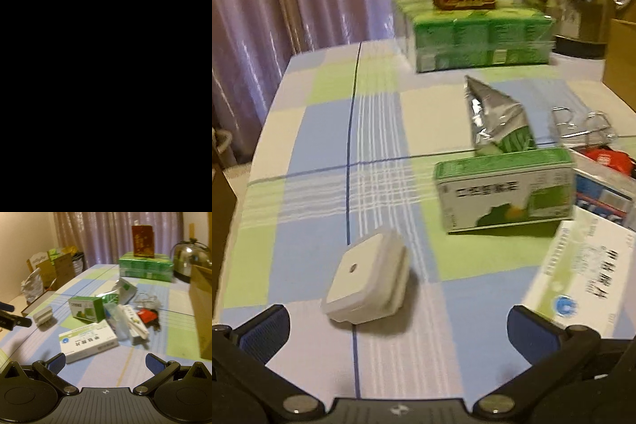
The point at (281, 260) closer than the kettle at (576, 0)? yes
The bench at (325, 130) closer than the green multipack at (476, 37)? yes
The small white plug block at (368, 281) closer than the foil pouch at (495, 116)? yes
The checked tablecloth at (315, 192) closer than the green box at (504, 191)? no
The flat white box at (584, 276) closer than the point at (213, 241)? yes
